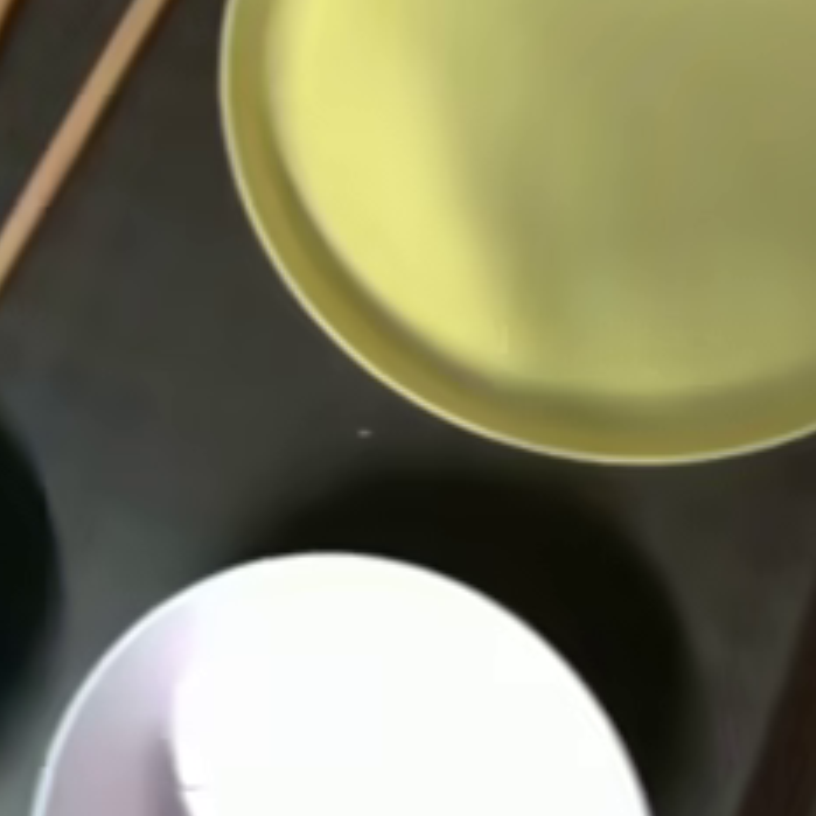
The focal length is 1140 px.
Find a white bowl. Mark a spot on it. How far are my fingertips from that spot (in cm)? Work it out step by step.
Where the fingertips would meet: at (256, 689), depth ≈ 9.5 cm
White bowl: at (334, 747), depth ≈ 25.5 cm
Ahead = object depth - fingertip depth = 25.5 - 9.5 = 16.0 cm
Right of the fingertips ≈ 1.7 cm
Down from the fingertips ≈ 7.2 cm
Distance = √(ahead² + right² + down²) = √(16.0² + 1.7² + 7.2²) = 17.6 cm
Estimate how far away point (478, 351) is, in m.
0.270
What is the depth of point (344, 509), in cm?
27.1
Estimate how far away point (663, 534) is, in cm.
25.9
